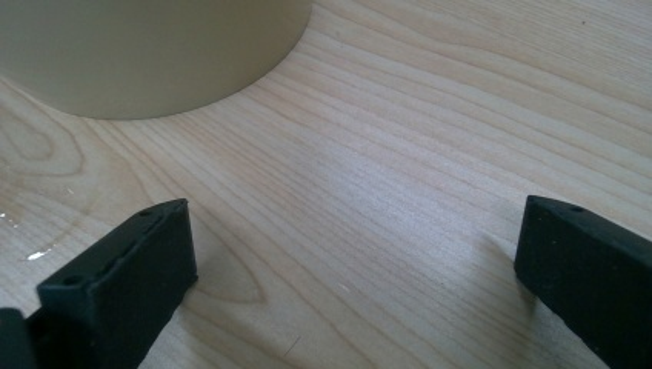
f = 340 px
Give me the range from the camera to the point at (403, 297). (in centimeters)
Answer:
9.2 centimeters
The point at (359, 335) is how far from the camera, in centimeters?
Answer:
8.8 centimeters
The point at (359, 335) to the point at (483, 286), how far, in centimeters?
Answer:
3.8 centimeters
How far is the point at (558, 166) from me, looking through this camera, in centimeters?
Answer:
11.2 centimeters
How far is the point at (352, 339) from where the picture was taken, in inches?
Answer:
3.5 inches
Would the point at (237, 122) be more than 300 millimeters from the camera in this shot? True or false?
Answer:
false
